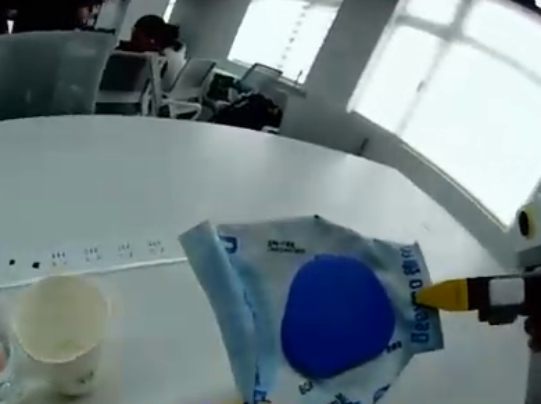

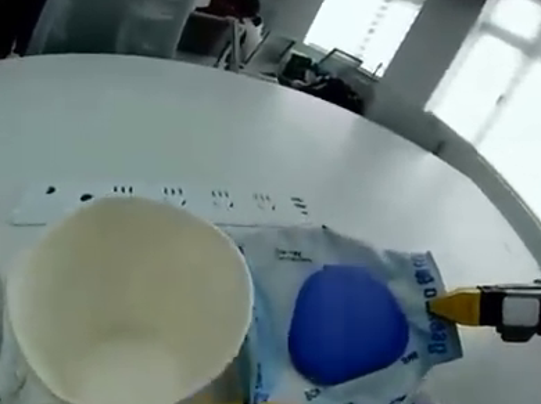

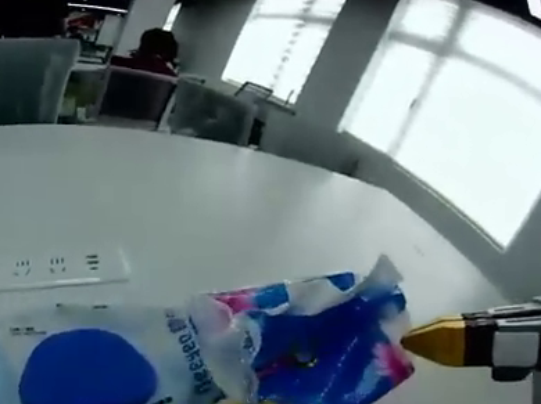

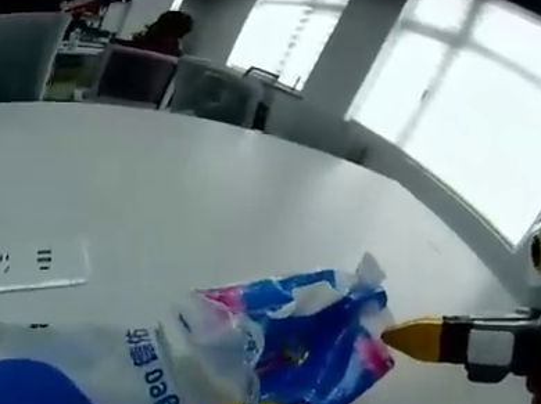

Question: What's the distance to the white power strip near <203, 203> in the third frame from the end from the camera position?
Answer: ~24.5 centimetres

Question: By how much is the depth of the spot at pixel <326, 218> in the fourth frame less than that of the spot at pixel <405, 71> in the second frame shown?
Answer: 224.5 centimetres

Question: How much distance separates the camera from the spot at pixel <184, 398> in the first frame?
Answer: ~20.1 centimetres

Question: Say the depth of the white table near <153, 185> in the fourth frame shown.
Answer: ~36.4 centimetres

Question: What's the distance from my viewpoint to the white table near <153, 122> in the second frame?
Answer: ~33.6 centimetres

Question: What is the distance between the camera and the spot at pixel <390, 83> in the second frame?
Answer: ~291.7 centimetres

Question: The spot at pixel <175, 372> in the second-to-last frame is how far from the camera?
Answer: ~19.7 centimetres

